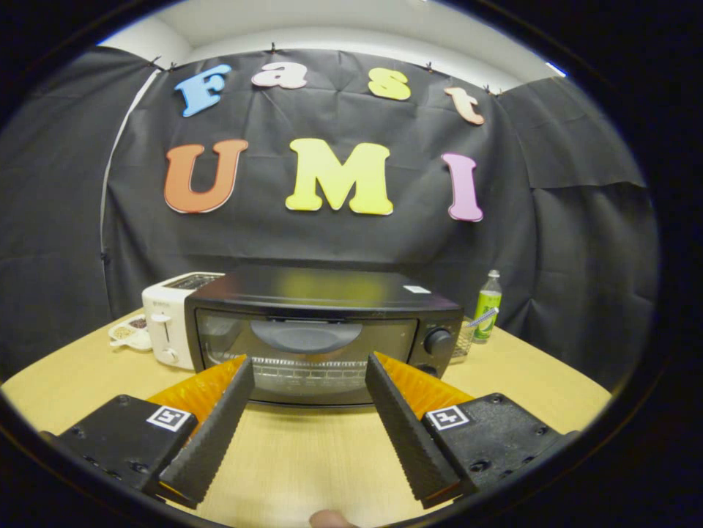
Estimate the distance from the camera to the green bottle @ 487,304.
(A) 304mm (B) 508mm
B
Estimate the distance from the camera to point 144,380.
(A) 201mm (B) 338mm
A
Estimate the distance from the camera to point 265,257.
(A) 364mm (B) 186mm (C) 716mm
C
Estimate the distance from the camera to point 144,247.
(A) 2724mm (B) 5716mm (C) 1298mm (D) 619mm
D
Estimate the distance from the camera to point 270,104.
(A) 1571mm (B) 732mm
B
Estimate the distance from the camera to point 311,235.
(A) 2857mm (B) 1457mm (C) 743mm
C
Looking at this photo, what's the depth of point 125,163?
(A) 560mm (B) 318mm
A
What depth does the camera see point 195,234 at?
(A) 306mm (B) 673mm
B
